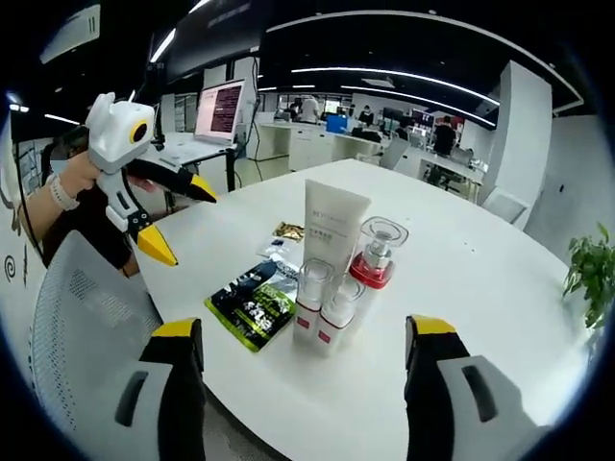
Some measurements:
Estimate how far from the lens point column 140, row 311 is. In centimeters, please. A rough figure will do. 22cm
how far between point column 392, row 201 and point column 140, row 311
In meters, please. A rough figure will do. 0.74m
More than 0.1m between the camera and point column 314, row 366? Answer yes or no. Yes
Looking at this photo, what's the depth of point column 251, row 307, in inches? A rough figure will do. 10in
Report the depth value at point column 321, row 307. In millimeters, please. 182mm
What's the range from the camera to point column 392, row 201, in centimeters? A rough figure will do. 65cm
